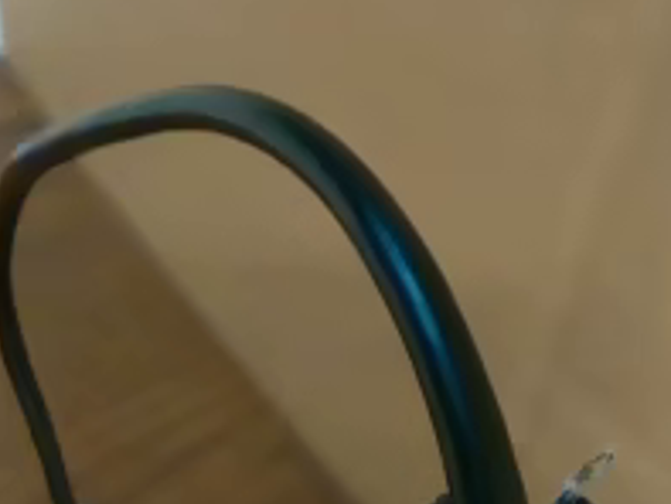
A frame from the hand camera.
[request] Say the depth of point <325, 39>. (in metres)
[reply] Its depth is about 0.355 m.
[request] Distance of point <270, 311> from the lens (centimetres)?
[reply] Maybe 46.3 cm.
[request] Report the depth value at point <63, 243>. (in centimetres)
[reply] Depth: 54.9 cm.
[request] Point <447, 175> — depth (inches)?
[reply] Point <447, 175> sits about 12.8 in away.
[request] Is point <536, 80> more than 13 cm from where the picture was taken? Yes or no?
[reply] Yes
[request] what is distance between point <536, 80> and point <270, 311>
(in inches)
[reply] About 8.3 in.
